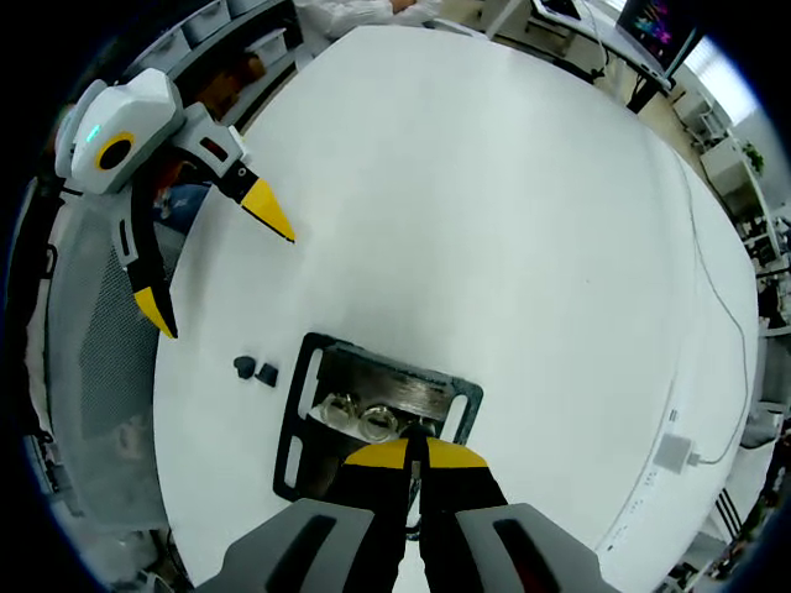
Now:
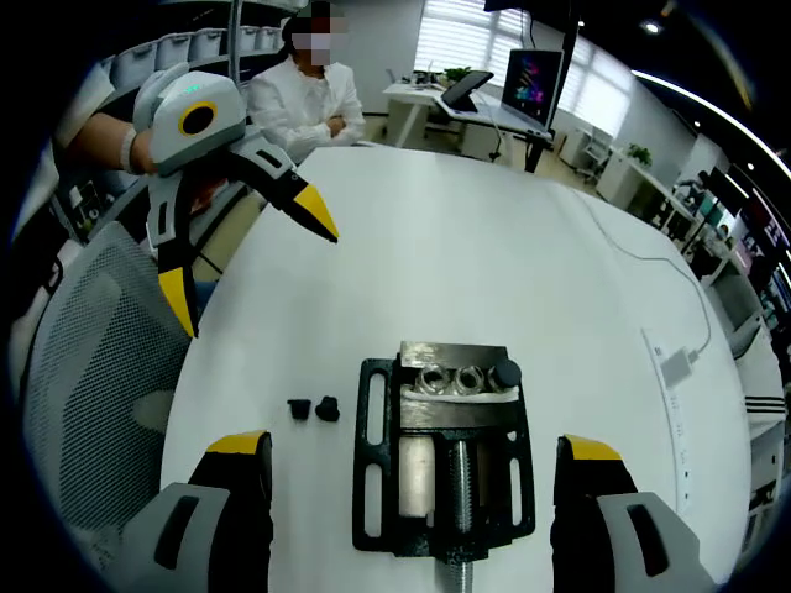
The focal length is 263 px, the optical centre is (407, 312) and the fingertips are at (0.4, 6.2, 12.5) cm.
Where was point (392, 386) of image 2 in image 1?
[322, 378]
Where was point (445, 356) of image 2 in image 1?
[369, 384]
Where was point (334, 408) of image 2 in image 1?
[273, 376]
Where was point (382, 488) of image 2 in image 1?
[300, 457]
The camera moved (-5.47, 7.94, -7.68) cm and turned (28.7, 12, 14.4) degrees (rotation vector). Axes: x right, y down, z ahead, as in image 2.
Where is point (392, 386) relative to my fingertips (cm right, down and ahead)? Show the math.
In image 1: (322, 378)
Lens distortion: small
Corrected for the turn = (322, 378) rotated by (-28.7, -12, -14.4) degrees = (260, 618)
Disparity in y = 618 - 386 = 232 px
Pixels from centre = 618 - 312 = 306 px
Depth = (focal length * move down - pixels from centre * move ahead) / disparity = (263 * 7.94 - 306 * (-7.68)) / 232 = (2088.22 - (-2350.08)) / 232 = 4438.3 / 232 = 19.1 cm
Right of the camera = (x - centre x) * depth / focal length = (392 - 407) * 19.1 / 263 = -1.1 cm
Down from the camera = (y - centre y) * depth / focal length = (386 - 312) * 19.1 / 263 = 5.4 cm
Offset = (right, down, depth) - fingertips = (-1.1, 5.4, 19.1) - (0.4, 6.2, 12.5) = (-1.5, -0.8, 6.6) cm
Would closing now pinch that exact spot? no
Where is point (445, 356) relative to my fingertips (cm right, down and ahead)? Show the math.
In image 1: (369, 384)
Lens distortion: small
Corrected for the turn = (369, 384) rotated by (-28.7, -12, -14.4) degrees = (334, 597)
Disparity in y = 597 - 356 = 241 px
Pixels from centre = 597 - 312 = 285 px
Depth = (focal length * move down - pixels from centre * move ahead) / disparity = (263 * 7.94 - 285 * (-7.68)) / 241 = (2088.22 - (-2188.8)) / 241 = 4277.02 / 241 = 17.7 cm
Right of the camera = (x - centre x) * depth / focal length = (445 - 407) * 17.7 / 263 = 2.6 cm
Down from the camera = (y - centre y) * depth / focal length = (356 - 312) * 17.7 / 263 = 3.0 cm
Offset = (right, down, depth) - fingertips = (2.6, 3.0, 17.7) - (0.4, 6.2, 12.5) = (2.2, -3.2, 5.2) cm
Would closing now pinch that exact spot? no
